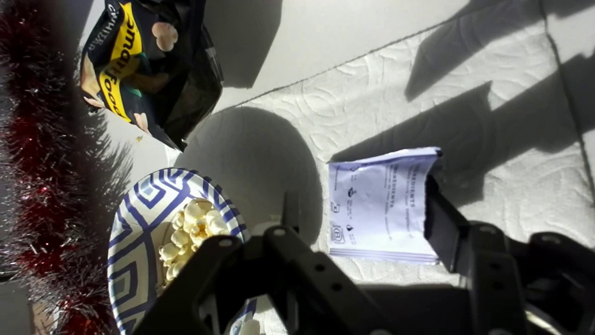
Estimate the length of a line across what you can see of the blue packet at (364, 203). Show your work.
True size ≈ 5.2 cm
Endpoints: (328, 203), (425, 205)
Size in the image = √((425 - 328)² + (205 - 203)²) = 97 px
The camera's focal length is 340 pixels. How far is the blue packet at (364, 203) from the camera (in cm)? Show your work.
Distance = focal length × true size / size in the image = 340 × 5.2 / 97 = 18.2 cm
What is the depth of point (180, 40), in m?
0.254
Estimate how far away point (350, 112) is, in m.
0.231
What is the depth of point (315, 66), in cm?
24.8
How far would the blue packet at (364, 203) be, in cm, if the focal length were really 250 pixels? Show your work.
Distance = focal length × true size / size in the image = 250 × 5.2 / 97 = 13.4 cm
